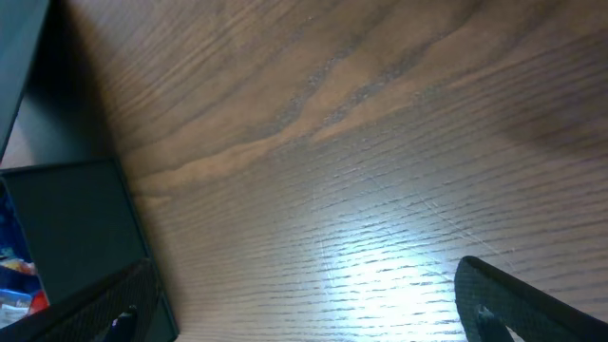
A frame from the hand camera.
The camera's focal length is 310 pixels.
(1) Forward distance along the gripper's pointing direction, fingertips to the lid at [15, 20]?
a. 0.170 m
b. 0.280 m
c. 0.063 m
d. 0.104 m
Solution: b
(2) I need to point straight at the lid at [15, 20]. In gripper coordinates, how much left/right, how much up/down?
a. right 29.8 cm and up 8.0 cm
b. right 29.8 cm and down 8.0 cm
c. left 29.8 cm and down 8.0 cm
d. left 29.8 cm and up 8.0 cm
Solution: d
